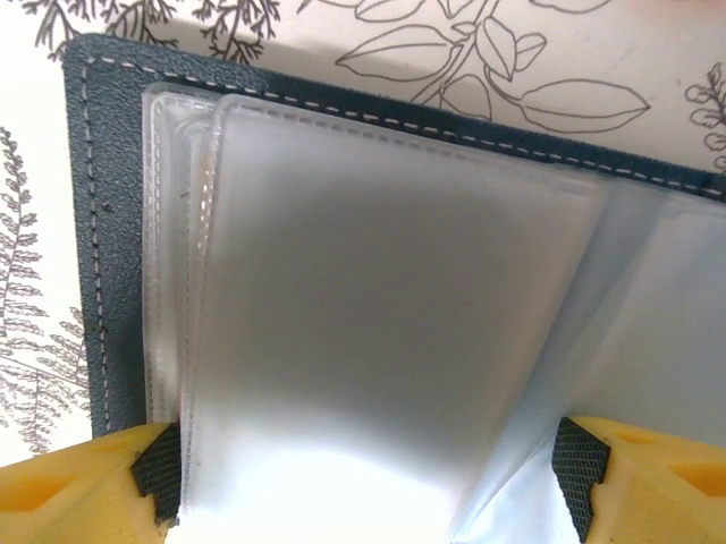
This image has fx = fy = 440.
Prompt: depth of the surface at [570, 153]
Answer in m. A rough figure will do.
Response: 0.07 meters

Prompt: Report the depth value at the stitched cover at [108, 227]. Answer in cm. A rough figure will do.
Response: 8 centimeters

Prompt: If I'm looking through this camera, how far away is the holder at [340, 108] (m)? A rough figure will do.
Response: 0.07 meters

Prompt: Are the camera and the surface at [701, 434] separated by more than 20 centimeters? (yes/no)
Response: no

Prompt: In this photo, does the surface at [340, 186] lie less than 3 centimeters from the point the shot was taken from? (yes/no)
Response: no

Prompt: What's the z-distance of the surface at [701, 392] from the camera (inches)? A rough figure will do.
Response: 3 inches

